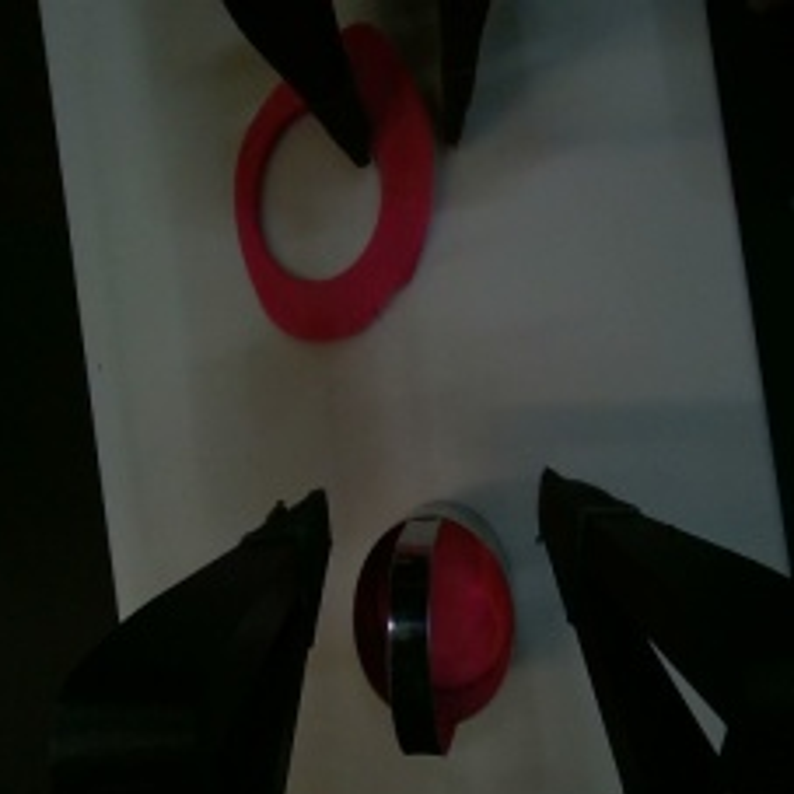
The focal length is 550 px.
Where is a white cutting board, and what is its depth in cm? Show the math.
Location: (575, 302)
Edge pixels: (100, 431), (752, 347)
Span in the image = √((752 - 100)² + (431 - 347)²) = 657 px
Actual span ≈ 24.2 cm
Distance from the camera = focal length · actual span / span in the image = 550 · 24.2 / 657 = 20.3 cm
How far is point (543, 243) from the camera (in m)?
0.187
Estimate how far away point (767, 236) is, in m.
0.174
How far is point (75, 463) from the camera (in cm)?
22.6
